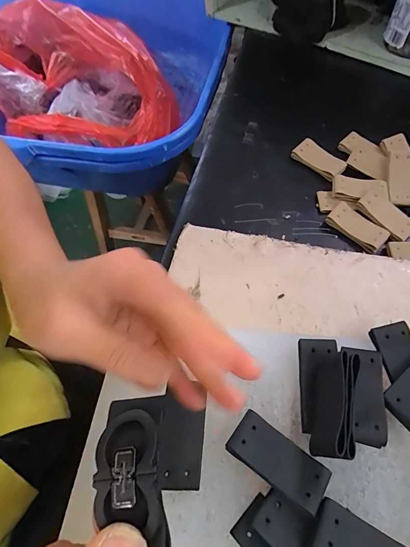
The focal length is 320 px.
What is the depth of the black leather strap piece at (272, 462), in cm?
19.6
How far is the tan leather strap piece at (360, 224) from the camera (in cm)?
34.6
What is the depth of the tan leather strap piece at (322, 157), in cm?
38.5
